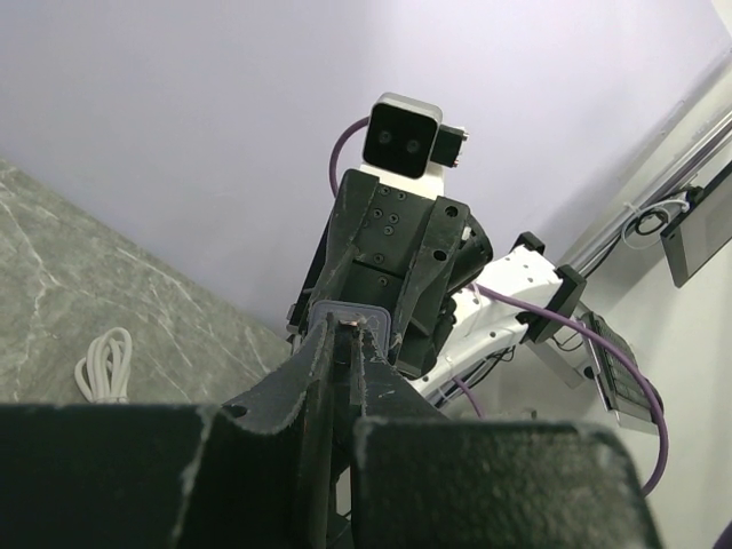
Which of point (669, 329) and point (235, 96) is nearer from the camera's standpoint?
point (235, 96)

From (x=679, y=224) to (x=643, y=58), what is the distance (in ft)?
0.90

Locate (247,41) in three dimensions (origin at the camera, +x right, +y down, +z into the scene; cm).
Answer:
(-16.3, -32.9, 62.0)

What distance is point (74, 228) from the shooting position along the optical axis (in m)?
0.62

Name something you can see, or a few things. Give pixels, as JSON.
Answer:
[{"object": "grey block", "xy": [383, 317]}]

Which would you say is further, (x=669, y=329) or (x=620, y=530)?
(x=669, y=329)

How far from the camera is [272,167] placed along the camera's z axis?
690mm

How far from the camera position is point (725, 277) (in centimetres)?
86.3

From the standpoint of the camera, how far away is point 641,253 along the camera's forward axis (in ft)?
2.89

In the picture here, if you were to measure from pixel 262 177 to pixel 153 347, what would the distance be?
300 mm

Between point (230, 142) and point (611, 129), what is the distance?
615mm

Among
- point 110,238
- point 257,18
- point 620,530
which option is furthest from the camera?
point 110,238

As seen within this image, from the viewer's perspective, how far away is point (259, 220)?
0.72 m

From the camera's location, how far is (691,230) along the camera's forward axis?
66.5 centimetres

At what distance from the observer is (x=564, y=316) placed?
1.734 ft

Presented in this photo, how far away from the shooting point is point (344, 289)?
0.829 ft

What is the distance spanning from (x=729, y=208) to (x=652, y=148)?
15.6 centimetres

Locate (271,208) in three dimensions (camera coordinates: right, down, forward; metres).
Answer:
(-0.148, -0.110, 0.715)
